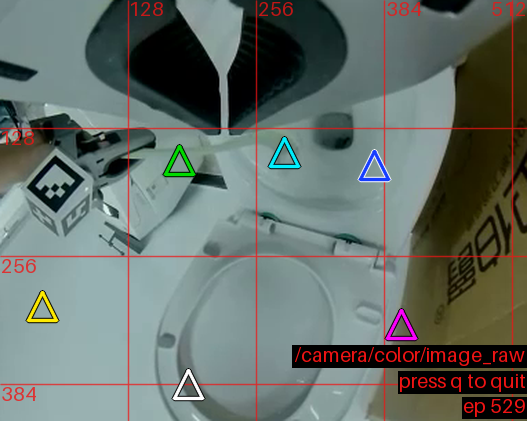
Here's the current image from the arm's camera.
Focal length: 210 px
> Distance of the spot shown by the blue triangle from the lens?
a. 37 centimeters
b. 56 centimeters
a
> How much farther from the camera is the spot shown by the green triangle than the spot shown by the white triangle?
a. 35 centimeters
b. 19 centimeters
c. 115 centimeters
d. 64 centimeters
d
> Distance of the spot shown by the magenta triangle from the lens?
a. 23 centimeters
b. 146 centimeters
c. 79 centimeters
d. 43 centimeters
d
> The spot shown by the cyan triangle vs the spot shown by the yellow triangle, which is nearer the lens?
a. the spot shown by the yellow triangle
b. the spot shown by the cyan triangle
b
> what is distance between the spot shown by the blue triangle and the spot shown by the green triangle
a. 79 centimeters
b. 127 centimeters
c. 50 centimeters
a
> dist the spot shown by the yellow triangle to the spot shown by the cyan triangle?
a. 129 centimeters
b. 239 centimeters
a
